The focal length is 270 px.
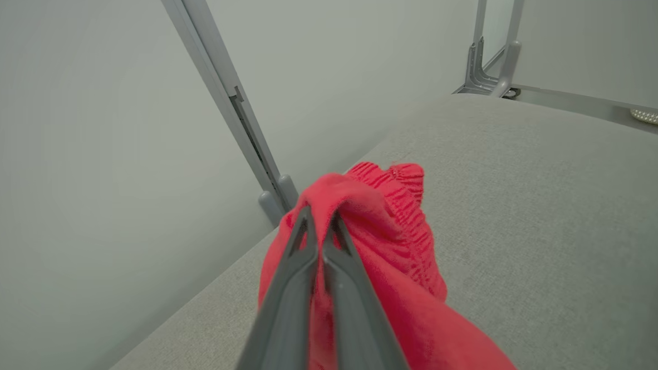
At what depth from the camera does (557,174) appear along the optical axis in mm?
420

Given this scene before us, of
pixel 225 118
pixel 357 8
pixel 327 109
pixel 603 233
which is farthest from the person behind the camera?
pixel 327 109

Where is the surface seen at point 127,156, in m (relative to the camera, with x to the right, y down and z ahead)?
(-0.339, -0.048, 0.448)

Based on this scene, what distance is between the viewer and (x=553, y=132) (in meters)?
0.50

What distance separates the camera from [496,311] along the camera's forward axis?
29.1 cm

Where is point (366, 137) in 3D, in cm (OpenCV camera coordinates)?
(11.6, -14.8, 86.7)

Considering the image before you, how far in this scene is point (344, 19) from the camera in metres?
0.65

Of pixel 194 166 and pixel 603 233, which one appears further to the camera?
pixel 194 166

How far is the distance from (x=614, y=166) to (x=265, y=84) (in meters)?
0.64

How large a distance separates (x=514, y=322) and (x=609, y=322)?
0.10 m

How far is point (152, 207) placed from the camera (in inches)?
19.94

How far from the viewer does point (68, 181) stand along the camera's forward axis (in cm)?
40.0

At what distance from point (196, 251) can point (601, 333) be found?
68.1 cm

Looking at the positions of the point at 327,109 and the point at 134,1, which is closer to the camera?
the point at 134,1

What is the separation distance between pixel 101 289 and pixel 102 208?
6.58 inches

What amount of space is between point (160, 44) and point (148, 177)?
8.84 inches

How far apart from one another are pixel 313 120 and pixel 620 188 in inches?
23.57

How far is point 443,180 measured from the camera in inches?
17.83

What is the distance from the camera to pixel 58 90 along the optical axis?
358mm

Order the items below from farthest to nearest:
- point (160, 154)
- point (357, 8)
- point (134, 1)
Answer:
1. point (357, 8)
2. point (160, 154)
3. point (134, 1)

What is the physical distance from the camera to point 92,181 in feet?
1.39

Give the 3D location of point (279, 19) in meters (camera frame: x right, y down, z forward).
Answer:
(-0.100, -0.333, 0.553)

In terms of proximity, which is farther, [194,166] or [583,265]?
[194,166]
